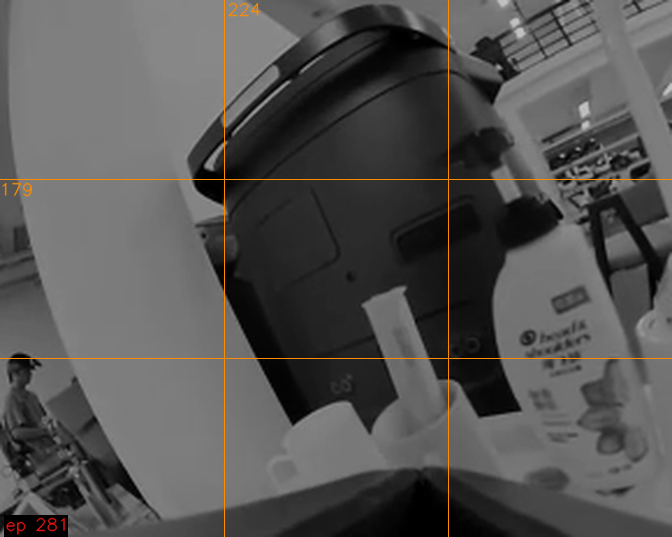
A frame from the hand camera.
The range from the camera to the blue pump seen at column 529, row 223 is 17.0cm.
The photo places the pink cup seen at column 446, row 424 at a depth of 22.5cm.
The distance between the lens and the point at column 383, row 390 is 52.8cm.
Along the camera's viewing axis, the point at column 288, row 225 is 57.6cm out.
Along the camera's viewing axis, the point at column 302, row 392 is 64.0cm out.
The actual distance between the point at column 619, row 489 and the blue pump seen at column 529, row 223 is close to 19.3cm.
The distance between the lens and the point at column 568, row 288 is 15.5cm.
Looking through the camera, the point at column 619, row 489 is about 15.5cm away.
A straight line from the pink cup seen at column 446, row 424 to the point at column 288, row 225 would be 42.3cm long.
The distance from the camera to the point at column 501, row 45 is 452.2cm.
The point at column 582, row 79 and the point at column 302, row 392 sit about 580.8cm from each other.
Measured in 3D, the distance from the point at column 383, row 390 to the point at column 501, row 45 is 594.0cm.
